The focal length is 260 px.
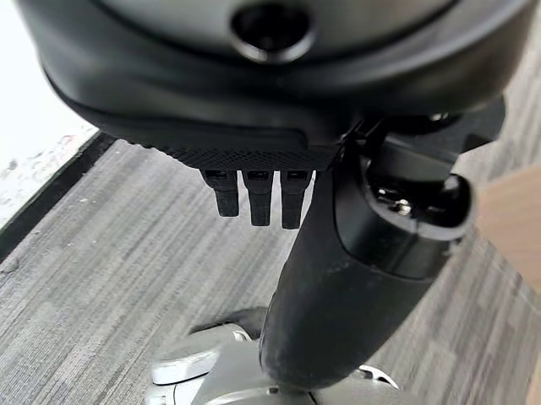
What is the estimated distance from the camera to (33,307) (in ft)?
1.50

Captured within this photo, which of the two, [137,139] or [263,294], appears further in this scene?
[263,294]

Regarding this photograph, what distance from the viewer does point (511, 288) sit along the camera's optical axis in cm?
64.8

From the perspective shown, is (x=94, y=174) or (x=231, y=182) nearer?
(x=231, y=182)

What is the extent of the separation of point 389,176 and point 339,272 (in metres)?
0.03

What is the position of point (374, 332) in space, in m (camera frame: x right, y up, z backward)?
(0.028, -0.037, -0.079)

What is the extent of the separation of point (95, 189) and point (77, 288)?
0.19 m

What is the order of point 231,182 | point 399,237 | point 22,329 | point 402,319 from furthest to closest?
point 22,329 → point 231,182 → point 402,319 → point 399,237

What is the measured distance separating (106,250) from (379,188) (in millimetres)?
570

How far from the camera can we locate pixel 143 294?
490mm

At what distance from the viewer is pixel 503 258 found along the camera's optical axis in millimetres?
657

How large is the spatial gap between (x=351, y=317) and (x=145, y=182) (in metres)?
0.55

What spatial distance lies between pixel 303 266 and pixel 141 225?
0.52 m

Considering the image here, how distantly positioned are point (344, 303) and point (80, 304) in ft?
1.89

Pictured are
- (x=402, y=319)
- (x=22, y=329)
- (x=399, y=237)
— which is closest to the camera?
(x=399, y=237)

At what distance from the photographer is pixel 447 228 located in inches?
2.21

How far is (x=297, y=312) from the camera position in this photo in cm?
9.0

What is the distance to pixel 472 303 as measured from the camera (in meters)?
0.62

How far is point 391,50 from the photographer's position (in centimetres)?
4.1

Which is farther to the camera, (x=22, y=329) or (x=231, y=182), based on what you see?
(x=22, y=329)

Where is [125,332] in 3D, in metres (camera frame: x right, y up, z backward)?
(-0.290, -0.222, -0.475)

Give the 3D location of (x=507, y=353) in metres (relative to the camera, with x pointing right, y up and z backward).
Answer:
(0.547, -0.344, -0.614)

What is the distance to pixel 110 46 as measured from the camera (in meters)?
0.04
